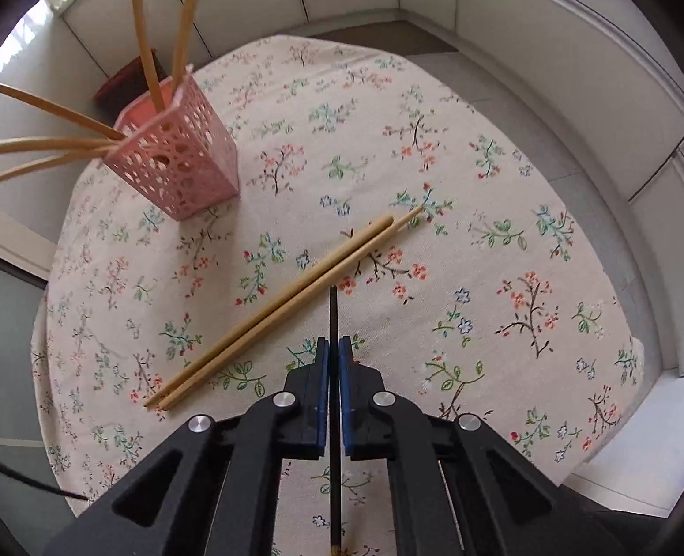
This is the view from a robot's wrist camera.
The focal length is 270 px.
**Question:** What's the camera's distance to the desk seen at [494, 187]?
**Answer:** Around 177mm.

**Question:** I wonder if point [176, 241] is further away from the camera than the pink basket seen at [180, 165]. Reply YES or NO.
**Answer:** YES.

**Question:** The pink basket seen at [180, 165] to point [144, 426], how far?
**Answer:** Around 215mm.

